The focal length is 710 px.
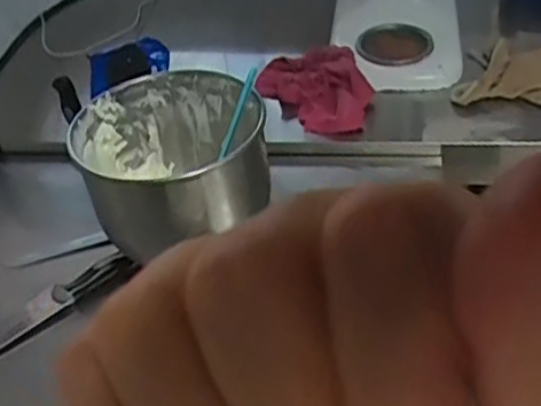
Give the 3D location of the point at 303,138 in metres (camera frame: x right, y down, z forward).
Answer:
(0.055, -0.109, 1.184)

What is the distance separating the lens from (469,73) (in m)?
1.493

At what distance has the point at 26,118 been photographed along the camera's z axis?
4.323 feet

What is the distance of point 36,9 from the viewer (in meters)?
1.307

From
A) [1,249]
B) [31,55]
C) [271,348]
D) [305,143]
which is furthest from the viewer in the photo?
[1,249]

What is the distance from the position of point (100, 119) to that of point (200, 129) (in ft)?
0.484

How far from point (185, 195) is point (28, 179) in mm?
721

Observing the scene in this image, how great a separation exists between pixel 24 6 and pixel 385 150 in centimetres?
69.8

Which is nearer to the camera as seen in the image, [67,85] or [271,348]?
[271,348]

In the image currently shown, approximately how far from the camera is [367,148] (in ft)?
3.714

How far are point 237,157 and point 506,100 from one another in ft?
1.902

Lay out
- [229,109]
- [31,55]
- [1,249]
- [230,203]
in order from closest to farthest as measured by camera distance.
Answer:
[230,203]
[229,109]
[31,55]
[1,249]

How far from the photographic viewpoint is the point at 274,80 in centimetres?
127.6

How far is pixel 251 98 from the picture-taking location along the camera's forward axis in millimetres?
869

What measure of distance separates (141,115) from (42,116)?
458 mm

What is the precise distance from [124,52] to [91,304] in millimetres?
407

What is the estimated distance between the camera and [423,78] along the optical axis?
4.177ft

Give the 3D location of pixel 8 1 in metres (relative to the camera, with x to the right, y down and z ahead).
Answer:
(-0.459, -0.353, 1.262)

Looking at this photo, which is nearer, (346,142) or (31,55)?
(346,142)

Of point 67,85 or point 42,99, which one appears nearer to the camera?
point 67,85

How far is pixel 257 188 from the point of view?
888 millimetres

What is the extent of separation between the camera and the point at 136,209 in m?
0.800

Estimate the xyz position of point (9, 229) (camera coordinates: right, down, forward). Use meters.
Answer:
(-0.553, 0.057, 1.526)
